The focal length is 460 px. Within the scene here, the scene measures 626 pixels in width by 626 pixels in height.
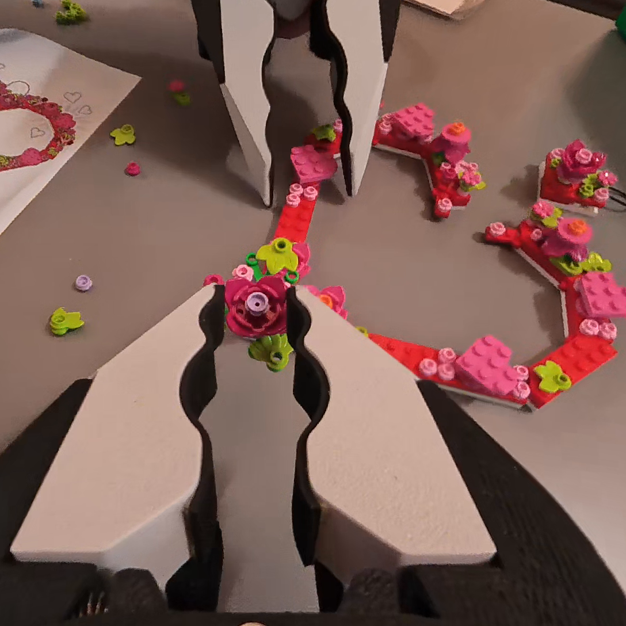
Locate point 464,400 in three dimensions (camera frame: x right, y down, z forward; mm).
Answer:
(66, 41, 219)

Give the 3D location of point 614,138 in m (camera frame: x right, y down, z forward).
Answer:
(0.188, -0.110, 0.330)

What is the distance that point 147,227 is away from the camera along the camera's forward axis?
245 millimetres

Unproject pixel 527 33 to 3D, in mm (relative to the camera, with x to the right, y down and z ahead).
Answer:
(157, -209, 384)

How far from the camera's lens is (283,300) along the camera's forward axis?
15.1 cm

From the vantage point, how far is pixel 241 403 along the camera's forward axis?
202mm

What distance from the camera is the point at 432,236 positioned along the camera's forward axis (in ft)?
0.876

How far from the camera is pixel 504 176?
11.78 inches

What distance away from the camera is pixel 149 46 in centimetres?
32.5

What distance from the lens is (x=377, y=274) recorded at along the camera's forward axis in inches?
9.80

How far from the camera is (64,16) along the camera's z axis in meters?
0.328

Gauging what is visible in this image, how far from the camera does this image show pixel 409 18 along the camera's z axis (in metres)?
0.379
